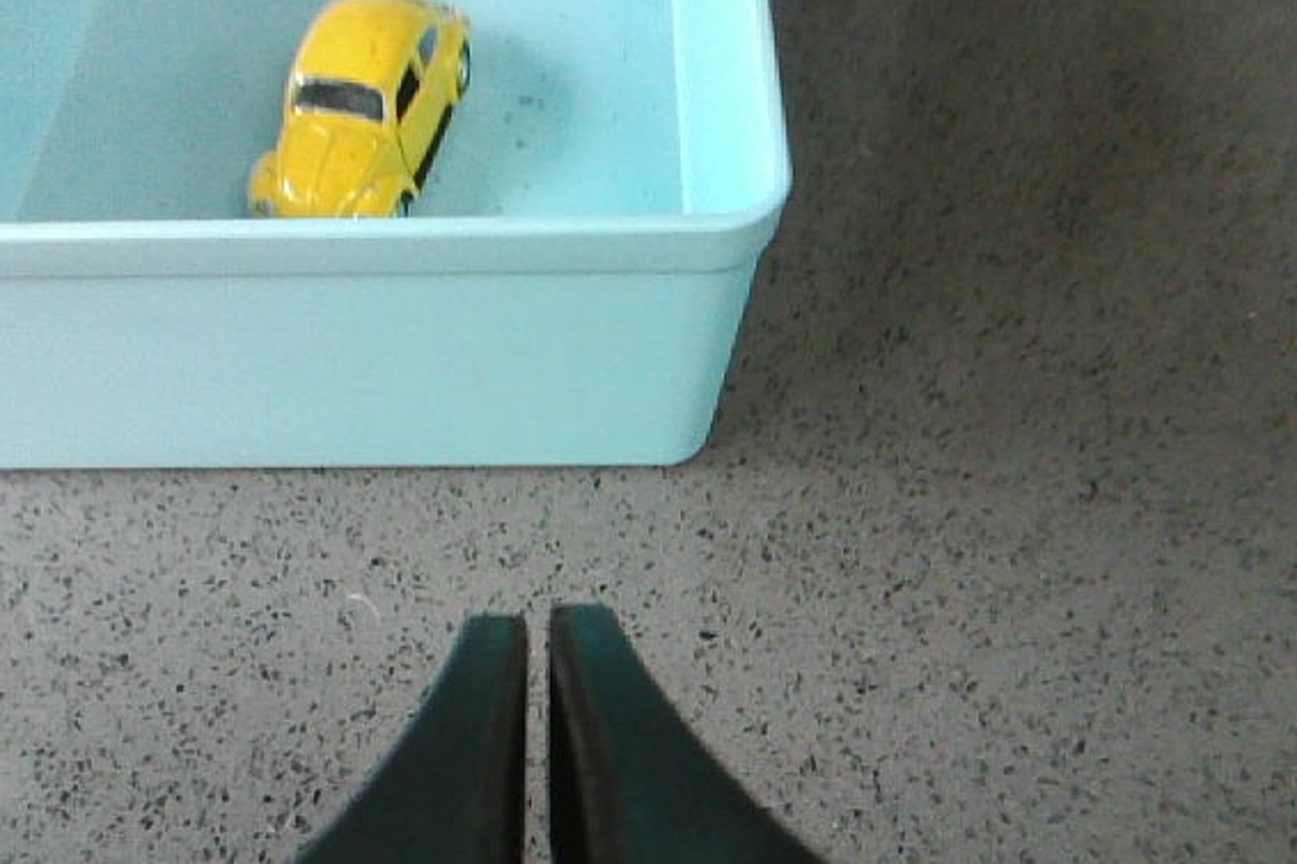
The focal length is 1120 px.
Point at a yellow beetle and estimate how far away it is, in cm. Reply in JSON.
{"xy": [383, 63], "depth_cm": 33.5}
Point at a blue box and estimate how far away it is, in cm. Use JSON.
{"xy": [63, 296], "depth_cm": 23.3}
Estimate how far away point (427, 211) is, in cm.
35.6
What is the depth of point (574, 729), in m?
0.091
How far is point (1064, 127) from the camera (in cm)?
36.7
